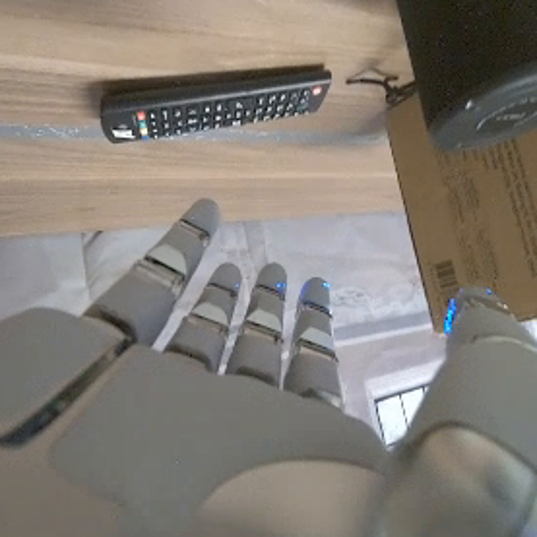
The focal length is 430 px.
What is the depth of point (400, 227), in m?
0.836
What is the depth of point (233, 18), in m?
0.261
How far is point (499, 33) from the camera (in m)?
0.194
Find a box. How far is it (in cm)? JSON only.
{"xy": [518, 212], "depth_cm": 33.8}
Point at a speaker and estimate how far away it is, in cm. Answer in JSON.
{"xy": [489, 18], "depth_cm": 19.7}
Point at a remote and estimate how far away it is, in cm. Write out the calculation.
Location: (218, 105)
Opposite edges: (99, 113), (327, 94)
Apparent size = sqrt((327 - 99)**2 + (113 - 94)**2) = 229 px
Real size ~ 17.0 cm
Distance from the camera = focal length * real size / apparent size = 430 * 17.0 / 229 = 31.9 cm
